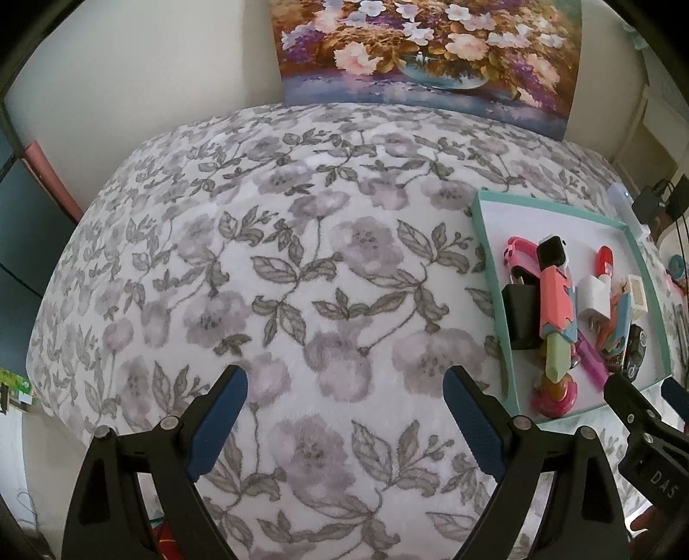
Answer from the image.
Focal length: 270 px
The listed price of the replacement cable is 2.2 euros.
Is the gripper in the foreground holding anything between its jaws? No, the gripper's jaws are open and nothing is held between them.
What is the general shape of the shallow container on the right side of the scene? The container is roughly rectangular.
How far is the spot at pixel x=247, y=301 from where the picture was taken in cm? Estimated at 24.1 cm.
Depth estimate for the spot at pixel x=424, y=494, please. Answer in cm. 15.3 cm from the camera.
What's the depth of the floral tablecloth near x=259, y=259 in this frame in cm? Roughly 26.2 cm.
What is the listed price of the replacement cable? 2.2 euros
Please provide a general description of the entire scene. A robotic gripper with open jaws is positioned above a surface covered with a pale cloth bearing a grey floral pattern. On the right, a white tray with a green rim holds an assortment of small, colourful objects. A picture of flowers in a vase is visible at the top of the view.
